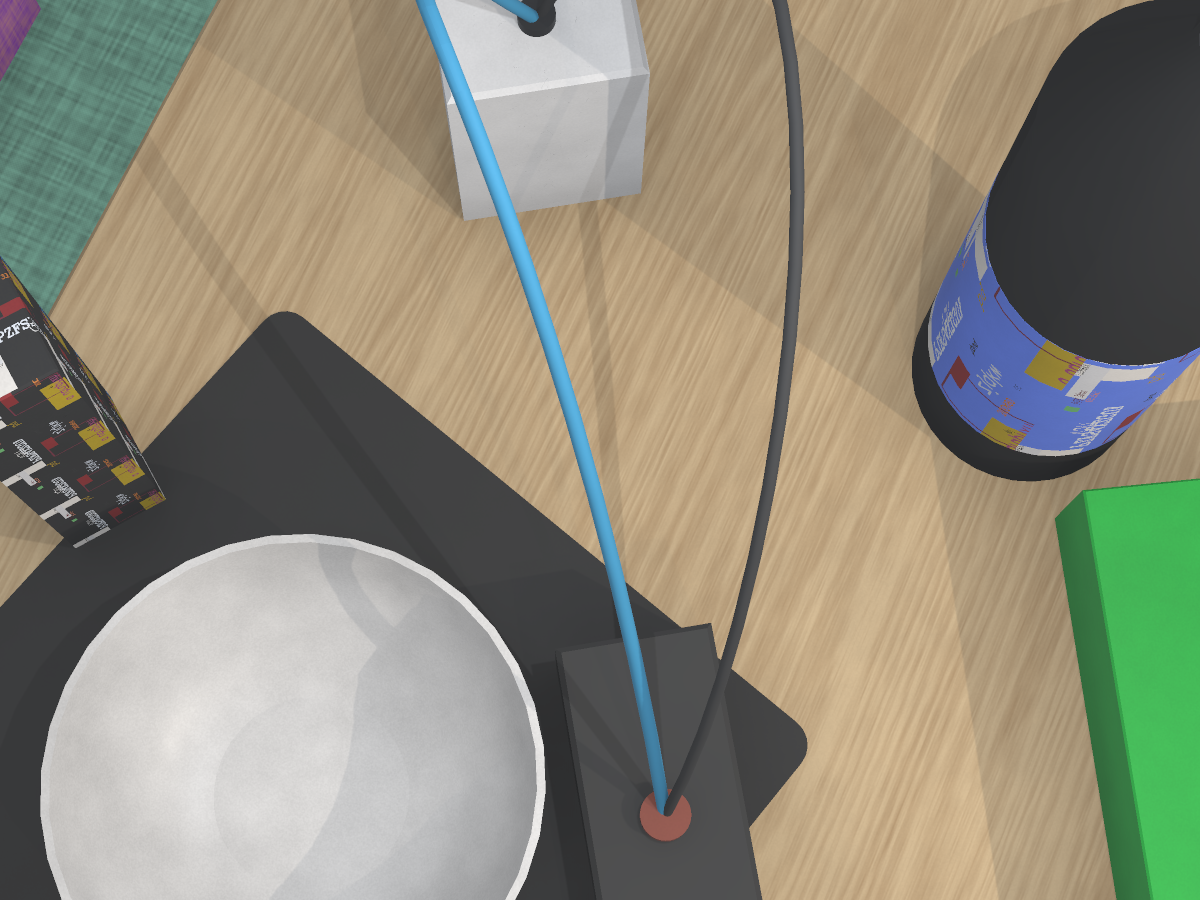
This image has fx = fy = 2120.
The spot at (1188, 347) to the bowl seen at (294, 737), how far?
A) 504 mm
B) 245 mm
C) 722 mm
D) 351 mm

D)

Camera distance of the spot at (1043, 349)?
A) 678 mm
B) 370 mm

A)

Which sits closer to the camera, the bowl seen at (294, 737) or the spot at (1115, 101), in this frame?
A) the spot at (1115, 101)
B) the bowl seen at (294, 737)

A)

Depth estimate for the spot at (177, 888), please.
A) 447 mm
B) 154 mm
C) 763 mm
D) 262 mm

C)

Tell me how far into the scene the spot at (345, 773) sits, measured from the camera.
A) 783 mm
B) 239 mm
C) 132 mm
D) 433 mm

A)

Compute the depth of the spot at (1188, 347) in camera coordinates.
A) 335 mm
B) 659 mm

B)

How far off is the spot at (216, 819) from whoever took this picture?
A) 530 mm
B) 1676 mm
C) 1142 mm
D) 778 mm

D)

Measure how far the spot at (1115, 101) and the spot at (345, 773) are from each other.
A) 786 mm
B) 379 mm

B)

